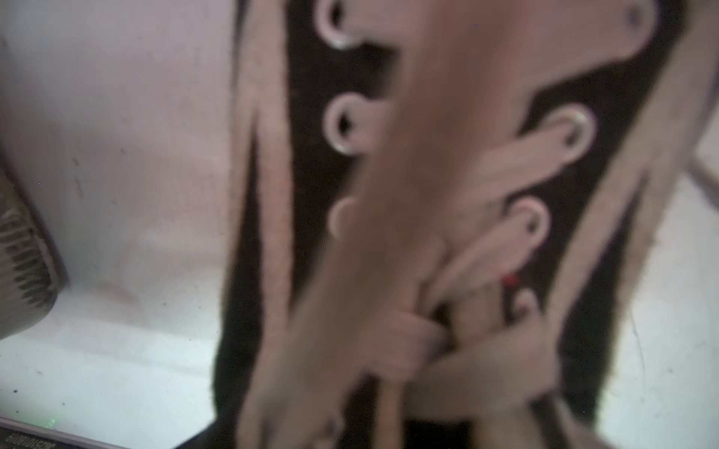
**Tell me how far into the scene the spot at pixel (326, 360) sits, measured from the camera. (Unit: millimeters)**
63

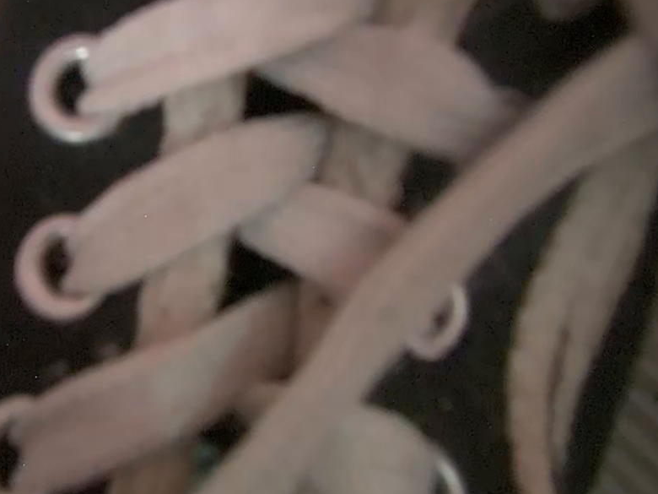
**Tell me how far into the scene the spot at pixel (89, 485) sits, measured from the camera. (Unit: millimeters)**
54

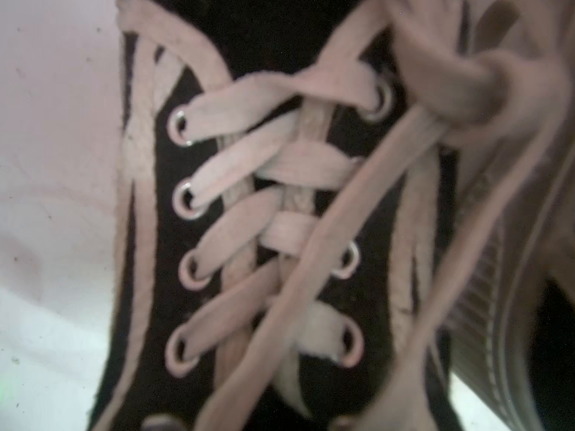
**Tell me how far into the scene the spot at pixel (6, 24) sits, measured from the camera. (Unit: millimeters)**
83

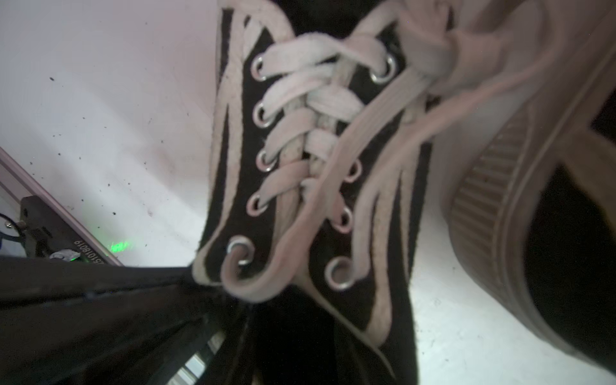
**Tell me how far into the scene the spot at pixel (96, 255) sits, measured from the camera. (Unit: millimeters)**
222

